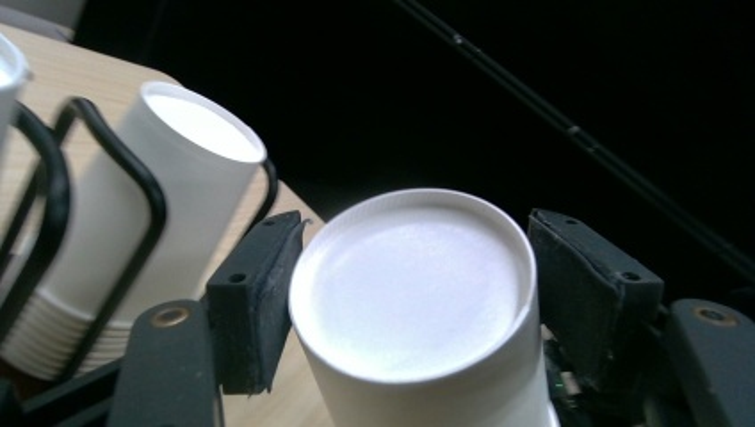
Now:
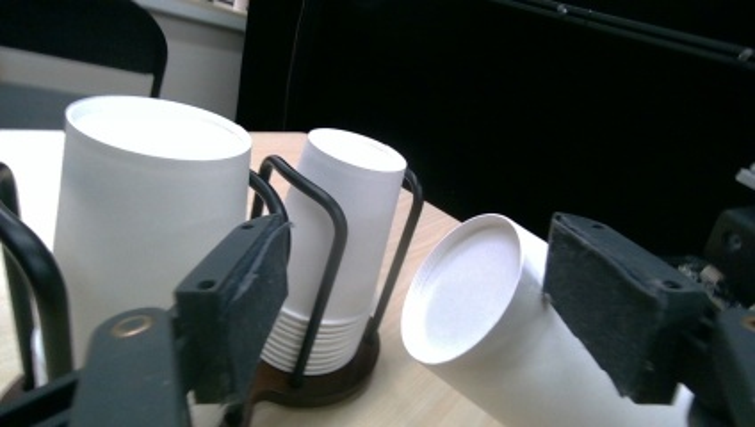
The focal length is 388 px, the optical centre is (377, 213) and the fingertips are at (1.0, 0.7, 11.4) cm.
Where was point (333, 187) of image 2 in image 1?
[160, 164]
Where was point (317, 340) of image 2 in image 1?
[99, 345]
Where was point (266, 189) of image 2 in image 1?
[46, 143]
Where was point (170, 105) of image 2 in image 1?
out of view
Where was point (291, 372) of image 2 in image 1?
[52, 380]
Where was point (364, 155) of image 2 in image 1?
[213, 134]
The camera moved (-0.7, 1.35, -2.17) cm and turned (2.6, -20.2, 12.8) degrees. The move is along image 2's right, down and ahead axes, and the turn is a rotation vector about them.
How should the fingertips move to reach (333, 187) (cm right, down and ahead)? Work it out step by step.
Same point in image 1: (160, 164)
Lens distortion: small
Corrected for the turn = (160, 164) rotated by (-2.6, 20.2, -12.8) degrees = (312, 216)
Shift in y = 216 − 187 = 29 px
Pixels from centre = 216 − 213 = 3 px
Depth = (focal length × move down − pixels from centre × move ahead) / shift = (388 × 1.35 − 3 × (-2.17)) / 29 = (523.8 − (-6.51)) / 29 = 530.31 / 29 = 18.3 cm
Right of the camera = (x − centre x) × depth / focal length = (333 − 377) × 18.3 / 388 = -2.1 cm
Down from the camera = (y − centre y) × depth / focal length = (187 − 213) × 18.3 / 388 = -1.2 cm
Offset = (right, down, depth) − fingertips = (-2.1, -1.2, 18.3) − (1.0, 0.7, 11.4) = (-3.1, -1.9, 6.9) cm
Between the fingers? no
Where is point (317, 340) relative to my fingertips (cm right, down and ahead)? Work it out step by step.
Same point in image 1: (99, 345)
Lens distortion: small
Corrected for the turn = (99, 345) rotated by (-2.6, 20.2, -12.8) degrees = (297, 381)
Shift in y = 381 − 340 = 41 px
Pixels from centre = 381 − 213 = 168 px
Depth = (focal length × move down − pixels from centre × move ahead) / shift = (388 × 1.35 − 168 × (-2.17)) / 41 = (523.8 − (-364.56)) / 41 = 888.36 / 41 = 21.7 cm
Right of the camera = (x − centre x) × depth / focal length = (317 − 377) × 21.7 / 388 = -3.4 cm
Down from the camera = (y − centre y) × depth / focal length = (340 − 213) × 21.7 / 388 = 7.1 cm
Offset = (right, down, depth) − fingertips = (-3.4, 7.1, 21.7) − (1.0, 0.7, 11.4) = (-4.4, 6.4, 10.3) cm
Between the fingers? no
